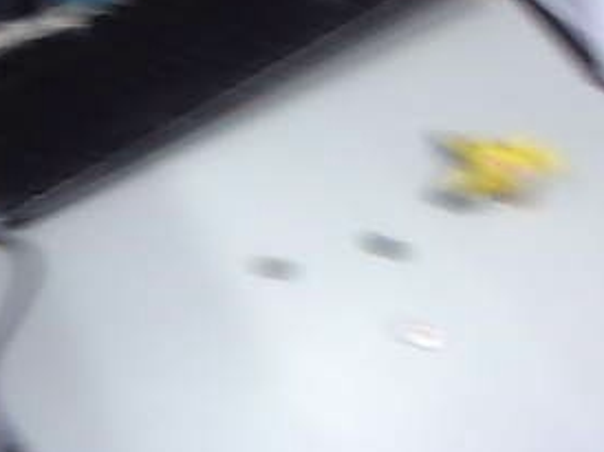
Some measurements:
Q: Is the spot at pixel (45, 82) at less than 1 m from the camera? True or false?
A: True.
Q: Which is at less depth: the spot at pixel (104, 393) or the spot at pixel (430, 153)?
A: spot at pixel (104, 393)
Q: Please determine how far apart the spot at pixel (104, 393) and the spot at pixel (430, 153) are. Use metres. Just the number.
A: 0.278
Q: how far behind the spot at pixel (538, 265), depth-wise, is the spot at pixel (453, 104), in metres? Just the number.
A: 0.098
